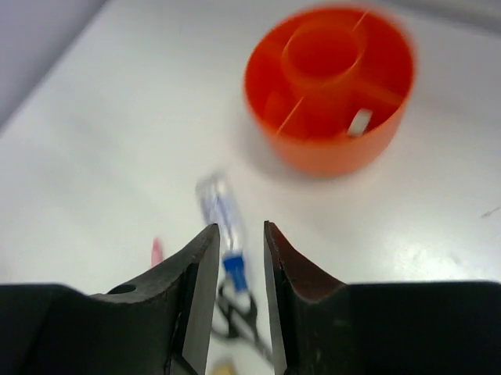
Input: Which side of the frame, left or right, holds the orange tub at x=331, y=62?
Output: right
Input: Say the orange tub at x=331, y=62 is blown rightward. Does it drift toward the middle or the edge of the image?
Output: the edge
